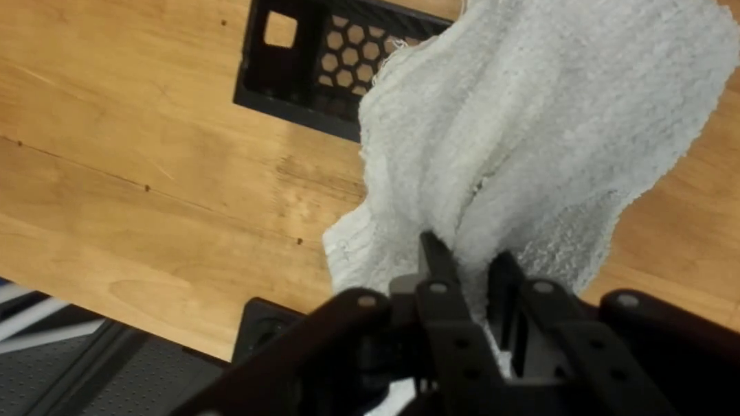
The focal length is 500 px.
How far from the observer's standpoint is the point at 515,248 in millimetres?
152

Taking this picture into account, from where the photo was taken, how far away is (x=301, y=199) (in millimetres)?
452

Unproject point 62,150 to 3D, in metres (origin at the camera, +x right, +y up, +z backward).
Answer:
(-0.292, 0.055, -0.478)

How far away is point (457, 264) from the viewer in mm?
150

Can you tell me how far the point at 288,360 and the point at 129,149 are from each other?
0.429 metres

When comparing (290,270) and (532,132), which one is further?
(290,270)

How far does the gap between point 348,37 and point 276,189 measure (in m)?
0.146

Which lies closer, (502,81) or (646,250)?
(502,81)

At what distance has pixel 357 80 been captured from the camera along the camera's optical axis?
16.24 inches

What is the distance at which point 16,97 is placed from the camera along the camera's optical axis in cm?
47.1

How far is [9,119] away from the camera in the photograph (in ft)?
1.569

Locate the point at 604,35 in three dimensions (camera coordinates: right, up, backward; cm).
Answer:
(6.4, 4.8, -13.8)

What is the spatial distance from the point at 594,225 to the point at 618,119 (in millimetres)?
34

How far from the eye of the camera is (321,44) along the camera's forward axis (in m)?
0.409

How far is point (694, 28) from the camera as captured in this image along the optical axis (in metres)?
0.133

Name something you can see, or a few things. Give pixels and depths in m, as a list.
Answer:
- black box (293, 113): 0.294 m
- towel (547, 106): 0.145 m

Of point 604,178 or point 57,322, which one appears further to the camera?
point 57,322

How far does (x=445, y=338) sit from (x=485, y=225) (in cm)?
5.5
